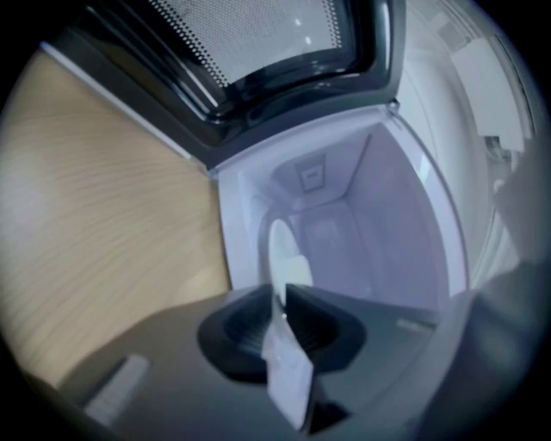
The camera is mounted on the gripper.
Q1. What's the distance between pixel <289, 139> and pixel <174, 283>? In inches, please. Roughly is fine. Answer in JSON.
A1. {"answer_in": 7}

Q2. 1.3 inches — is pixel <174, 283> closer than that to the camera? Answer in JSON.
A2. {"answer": false}

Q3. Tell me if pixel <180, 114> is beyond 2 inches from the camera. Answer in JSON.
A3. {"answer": true}

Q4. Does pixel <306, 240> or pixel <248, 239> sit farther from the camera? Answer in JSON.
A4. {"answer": "pixel <306, 240>"}

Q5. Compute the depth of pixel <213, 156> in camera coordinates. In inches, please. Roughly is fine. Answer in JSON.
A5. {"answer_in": 5}

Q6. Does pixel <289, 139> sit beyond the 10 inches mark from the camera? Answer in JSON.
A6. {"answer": false}

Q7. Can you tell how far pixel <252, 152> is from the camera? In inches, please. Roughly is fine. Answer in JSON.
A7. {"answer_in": 5}

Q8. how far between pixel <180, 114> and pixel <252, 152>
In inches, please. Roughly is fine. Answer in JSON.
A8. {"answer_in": 3}

